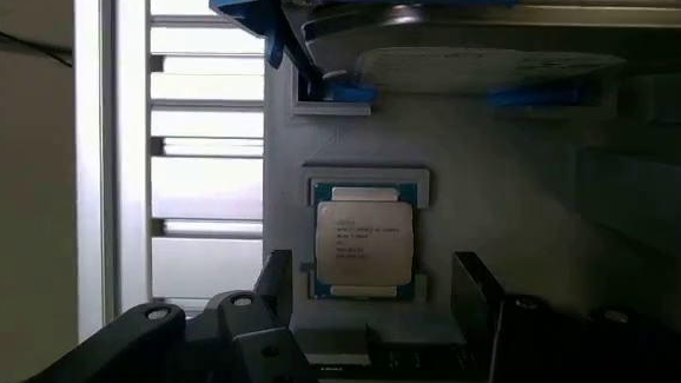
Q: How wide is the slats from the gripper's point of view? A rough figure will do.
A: 1 in.
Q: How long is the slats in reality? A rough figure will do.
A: 2 in.
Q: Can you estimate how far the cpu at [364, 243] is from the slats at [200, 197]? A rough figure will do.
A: 3 in.
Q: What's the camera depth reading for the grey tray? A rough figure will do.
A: 8 in.
